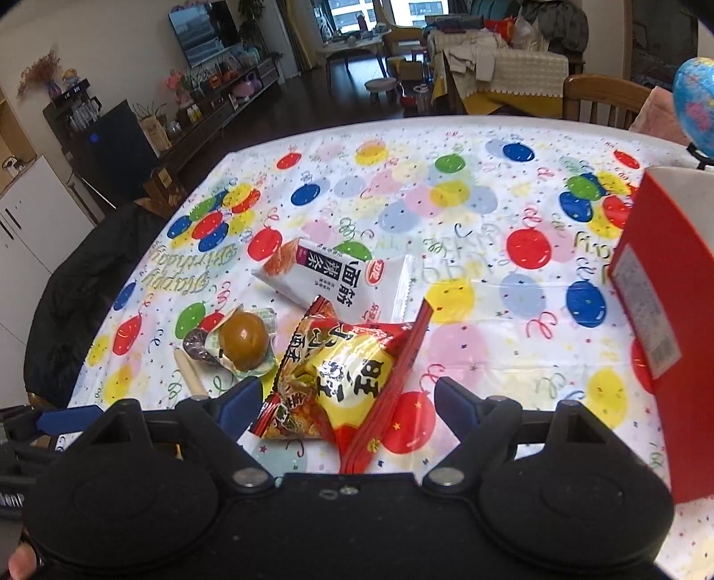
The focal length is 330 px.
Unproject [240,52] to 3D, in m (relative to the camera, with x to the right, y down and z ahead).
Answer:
(-1.296, -2.978, 2.938)

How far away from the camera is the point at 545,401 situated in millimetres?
184

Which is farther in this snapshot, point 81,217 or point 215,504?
point 81,217

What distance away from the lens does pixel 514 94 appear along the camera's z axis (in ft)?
4.569

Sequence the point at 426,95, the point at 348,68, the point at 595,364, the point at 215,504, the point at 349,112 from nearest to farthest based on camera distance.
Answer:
the point at 215,504, the point at 595,364, the point at 426,95, the point at 349,112, the point at 348,68

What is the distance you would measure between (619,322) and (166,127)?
2907 mm

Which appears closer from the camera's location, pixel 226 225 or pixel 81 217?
pixel 226 225

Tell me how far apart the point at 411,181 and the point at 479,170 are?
0.274ft

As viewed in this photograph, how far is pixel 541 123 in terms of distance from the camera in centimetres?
39.1

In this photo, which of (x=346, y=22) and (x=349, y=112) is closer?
(x=349, y=112)

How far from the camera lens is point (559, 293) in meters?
0.227

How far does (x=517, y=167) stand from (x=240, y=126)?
3.140m

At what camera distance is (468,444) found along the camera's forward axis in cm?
6.8

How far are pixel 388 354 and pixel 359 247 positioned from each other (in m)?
0.156

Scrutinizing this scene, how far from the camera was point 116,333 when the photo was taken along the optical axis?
320 mm

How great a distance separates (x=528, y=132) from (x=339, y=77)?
140.89 inches

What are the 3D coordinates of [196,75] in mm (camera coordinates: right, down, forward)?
(-1507, -2236, 2422)

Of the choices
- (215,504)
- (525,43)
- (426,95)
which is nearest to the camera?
(215,504)

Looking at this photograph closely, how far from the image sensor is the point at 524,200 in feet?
0.974

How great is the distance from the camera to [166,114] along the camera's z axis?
7.169 feet

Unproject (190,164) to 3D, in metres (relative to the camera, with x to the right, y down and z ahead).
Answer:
(-1.326, -1.158, 2.358)

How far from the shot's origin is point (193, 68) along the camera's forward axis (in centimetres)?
239.9

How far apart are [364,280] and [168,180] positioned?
2.232 m
